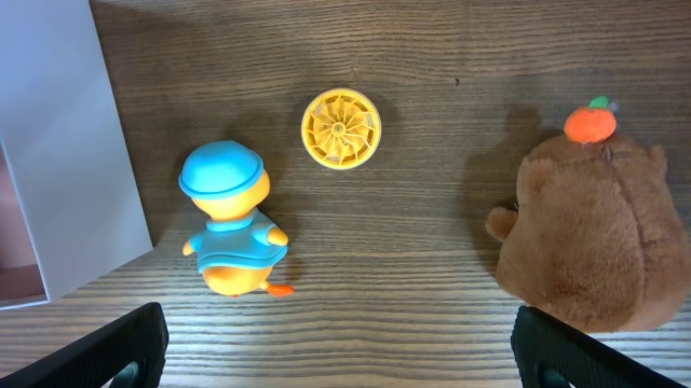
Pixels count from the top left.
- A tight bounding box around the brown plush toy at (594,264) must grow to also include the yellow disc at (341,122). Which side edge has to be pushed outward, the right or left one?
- left
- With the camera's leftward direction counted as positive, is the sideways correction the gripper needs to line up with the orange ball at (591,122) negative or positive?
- negative
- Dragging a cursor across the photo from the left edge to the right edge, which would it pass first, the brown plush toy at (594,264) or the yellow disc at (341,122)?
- the yellow disc
